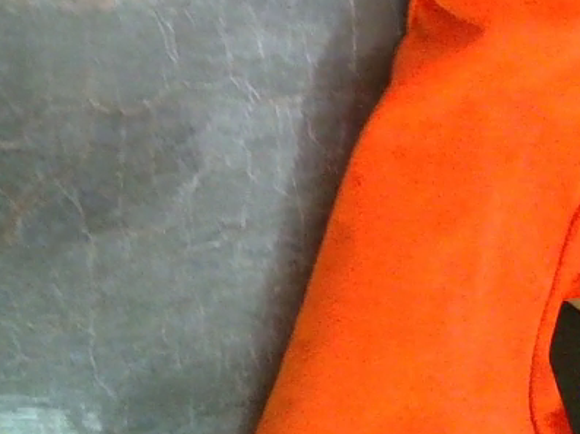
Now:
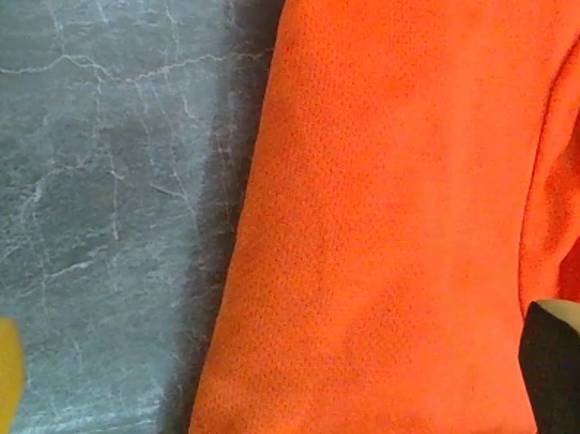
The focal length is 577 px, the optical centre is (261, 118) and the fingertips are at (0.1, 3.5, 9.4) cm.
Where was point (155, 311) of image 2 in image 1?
[262, 291]
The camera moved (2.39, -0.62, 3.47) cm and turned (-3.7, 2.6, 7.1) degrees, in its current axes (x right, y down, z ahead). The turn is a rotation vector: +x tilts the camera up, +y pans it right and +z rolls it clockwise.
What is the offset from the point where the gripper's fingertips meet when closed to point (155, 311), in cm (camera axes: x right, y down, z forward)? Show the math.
Same point in image 1: (262, 291)
Lens distortion: small
With the camera's turn undone = (262, 291) rotated by (3.7, -2.6, -7.1) degrees = (255, 251)
Disparity in x = 255 - 155 = 100 px
Pixels from centre = 255 - 261 = -6 px
Depth = (focal length * move right - pixels from centre * move ahead) / disparity = (577 * 2.39 - (-6) * 3.47) / 100 = (1379.03 - (-20.82)) / 100 = 1399.85 / 100 = 14.0 cm
Right of the camera = (x - centre x) * depth / focal length = (155 - 261) * 14.0 / 577 = -2.6 cm
Down from the camera = (y - centre y) * depth / focal length = (311 - 118) * 14.0 / 577 = 4.7 cm
From the fingertips = (right, down, depth) - fingertips = (-2.6, 4.7, 14.0) - (0.1, 3.5, 9.4) = (-2.7, 1.2, 4.6) cm
Between the fingers? no
